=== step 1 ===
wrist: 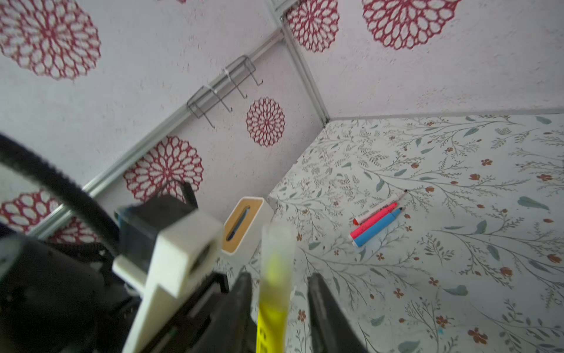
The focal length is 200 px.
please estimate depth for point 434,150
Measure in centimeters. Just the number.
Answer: 46.4
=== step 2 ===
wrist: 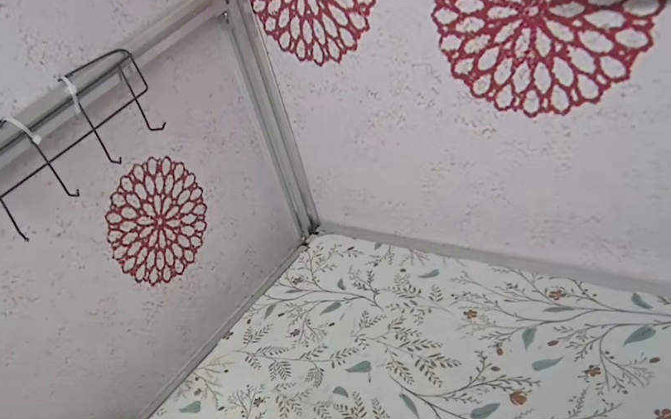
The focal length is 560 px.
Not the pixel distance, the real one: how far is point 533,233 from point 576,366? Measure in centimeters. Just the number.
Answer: 19.2
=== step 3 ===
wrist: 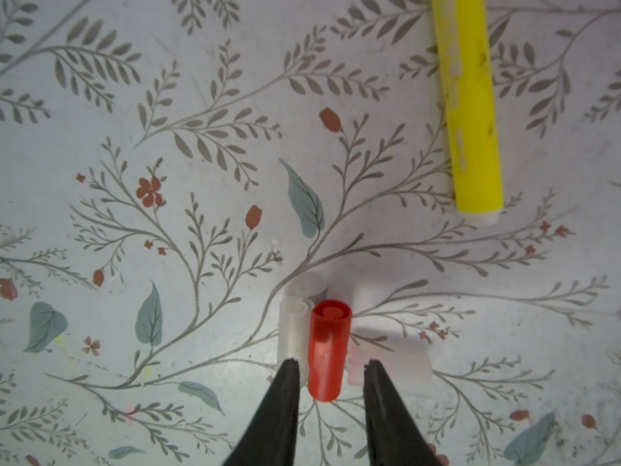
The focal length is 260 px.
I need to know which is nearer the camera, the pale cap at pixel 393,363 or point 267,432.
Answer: point 267,432
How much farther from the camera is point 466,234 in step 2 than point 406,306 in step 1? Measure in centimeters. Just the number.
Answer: 50.3
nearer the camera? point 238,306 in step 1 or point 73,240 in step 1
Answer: point 238,306 in step 1
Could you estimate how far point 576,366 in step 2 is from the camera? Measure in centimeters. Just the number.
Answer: 60.2
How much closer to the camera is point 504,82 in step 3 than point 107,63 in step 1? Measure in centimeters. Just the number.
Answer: 39.0
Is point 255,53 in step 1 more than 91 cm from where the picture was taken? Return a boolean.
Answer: False
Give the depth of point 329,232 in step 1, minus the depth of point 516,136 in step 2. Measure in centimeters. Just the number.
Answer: -22.9
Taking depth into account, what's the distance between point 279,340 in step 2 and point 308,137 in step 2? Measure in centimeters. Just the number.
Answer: 30.7
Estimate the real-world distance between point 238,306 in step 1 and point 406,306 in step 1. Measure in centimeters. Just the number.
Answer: 35.0
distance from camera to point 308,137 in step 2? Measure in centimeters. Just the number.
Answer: 89.2
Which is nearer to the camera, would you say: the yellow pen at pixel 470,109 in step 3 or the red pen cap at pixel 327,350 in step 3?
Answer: yellow pen
